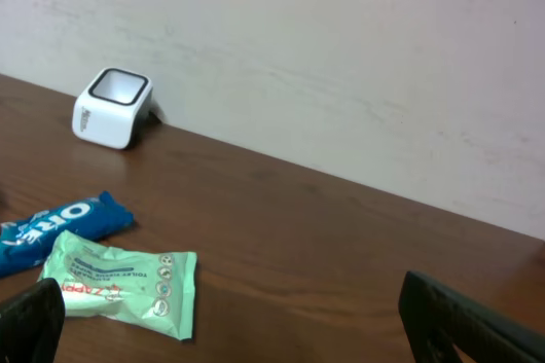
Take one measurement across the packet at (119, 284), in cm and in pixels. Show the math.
Real size: about 12.0 cm
Edges: (42, 272), (193, 297)
Size in pixels = sqrt((193 - 42)^2 + (297 - 272)^2) = 153 px
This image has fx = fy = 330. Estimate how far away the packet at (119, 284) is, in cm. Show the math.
Distance from the camera = focal length * real size / size in pixels = 330 * 12.0 / 153 = 25.9 cm
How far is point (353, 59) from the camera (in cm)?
52.2
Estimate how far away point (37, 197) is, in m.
0.37
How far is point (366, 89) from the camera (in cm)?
54.0
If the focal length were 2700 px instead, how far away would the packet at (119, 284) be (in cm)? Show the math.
Distance from the camera = focal length * real size / size in pixels = 2700 * 12.0 / 153 = 211.8 cm
